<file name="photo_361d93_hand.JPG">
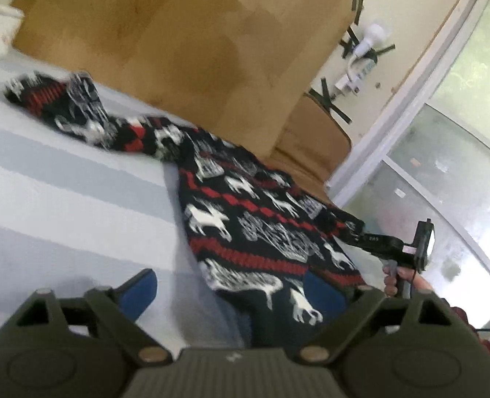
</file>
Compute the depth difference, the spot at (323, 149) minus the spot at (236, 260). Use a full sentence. How much farther the spot at (323, 149) is than the spot at (236, 260) from the camera: 593 mm.
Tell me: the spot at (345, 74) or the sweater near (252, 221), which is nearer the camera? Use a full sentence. Depth-wise, of the spot at (345, 74) and the sweater near (252, 221), the nearer is the sweater near (252, 221).
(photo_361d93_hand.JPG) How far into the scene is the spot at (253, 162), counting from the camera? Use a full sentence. The spot at (253, 162) appears at a camera distance of 602 mm.
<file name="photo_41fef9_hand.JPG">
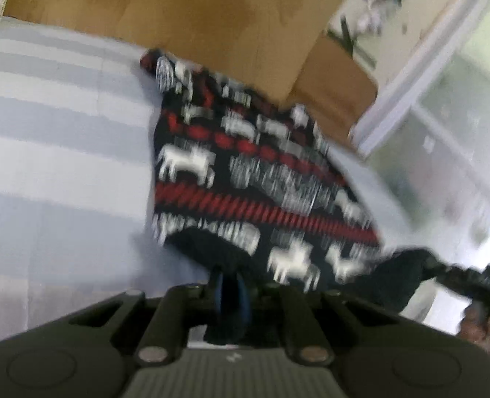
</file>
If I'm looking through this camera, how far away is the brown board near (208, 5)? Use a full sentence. The brown board near (208, 5) sits 476 mm from the camera.
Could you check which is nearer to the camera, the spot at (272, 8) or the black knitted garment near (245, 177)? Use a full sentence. Depth-wise, of the spot at (272, 8) and the black knitted garment near (245, 177), the nearer is the black knitted garment near (245, 177).
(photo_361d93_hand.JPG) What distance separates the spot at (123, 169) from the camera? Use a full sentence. As far as I can tell, the spot at (123, 169) is 288 mm from the camera.
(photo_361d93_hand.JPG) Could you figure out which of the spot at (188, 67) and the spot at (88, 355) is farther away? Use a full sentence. Between the spot at (188, 67) and the spot at (88, 355), the object deeper in the scene is the spot at (188, 67).
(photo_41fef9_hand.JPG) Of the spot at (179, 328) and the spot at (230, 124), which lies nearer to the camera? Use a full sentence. Of the two, the spot at (179, 328) and the spot at (230, 124), the one nearest the camera is the spot at (179, 328).
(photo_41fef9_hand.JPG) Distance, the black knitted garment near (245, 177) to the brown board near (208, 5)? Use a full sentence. Taking depth into account, the black knitted garment near (245, 177) and the brown board near (208, 5) are 439 mm apart.
